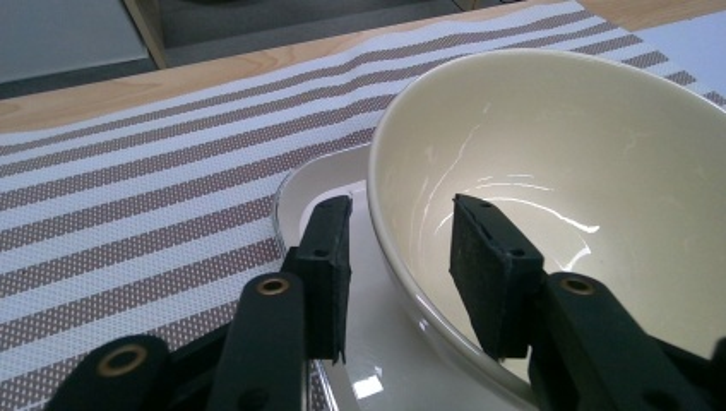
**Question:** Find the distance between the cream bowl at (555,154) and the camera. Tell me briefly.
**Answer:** Close to 5.8 in.

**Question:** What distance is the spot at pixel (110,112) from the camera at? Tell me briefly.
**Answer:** I'd say 9.0 in.

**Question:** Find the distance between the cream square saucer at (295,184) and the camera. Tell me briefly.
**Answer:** The depth is 6.3 in.

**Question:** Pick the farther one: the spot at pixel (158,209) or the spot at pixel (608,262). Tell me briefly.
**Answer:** That would be the spot at pixel (158,209).

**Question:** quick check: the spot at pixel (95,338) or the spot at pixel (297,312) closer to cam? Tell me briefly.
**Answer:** Looks like the spot at pixel (297,312).

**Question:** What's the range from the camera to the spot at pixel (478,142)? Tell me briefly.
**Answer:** The depth is 5.7 in.

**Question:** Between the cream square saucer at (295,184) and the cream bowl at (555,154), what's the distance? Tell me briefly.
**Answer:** Approximately 4.2 in.

